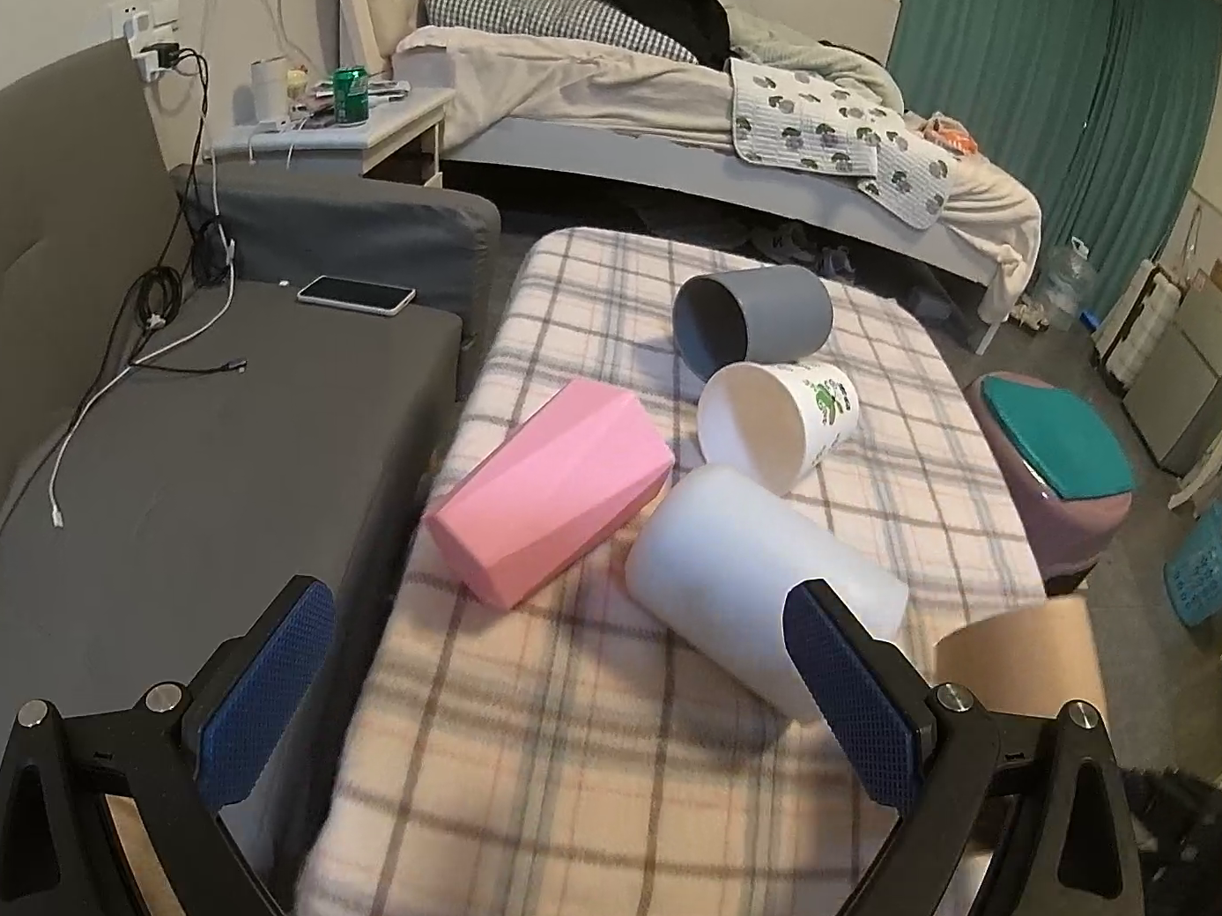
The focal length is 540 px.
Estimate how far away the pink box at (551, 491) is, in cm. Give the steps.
True size: about 5.6 cm
Edges: (506, 441), (597, 543)
Size in pixels = sqrt((597 - 506)^2 + (543 - 441)^2) = 137 px
Distance from the camera = focal length * true size / size in pixels = 540 * 5.6 / 137 = 22.1 cm
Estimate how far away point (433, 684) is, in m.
0.196
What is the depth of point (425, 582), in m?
0.228
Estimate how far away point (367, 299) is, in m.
0.706
